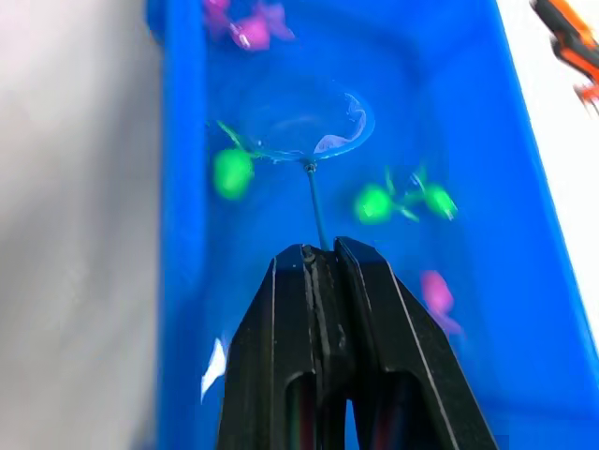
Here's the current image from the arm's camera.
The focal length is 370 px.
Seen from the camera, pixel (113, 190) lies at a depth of 15.4 centimeters.
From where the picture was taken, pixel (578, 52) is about 39.3 centimeters away.
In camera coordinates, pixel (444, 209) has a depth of 21.8 centimeters.
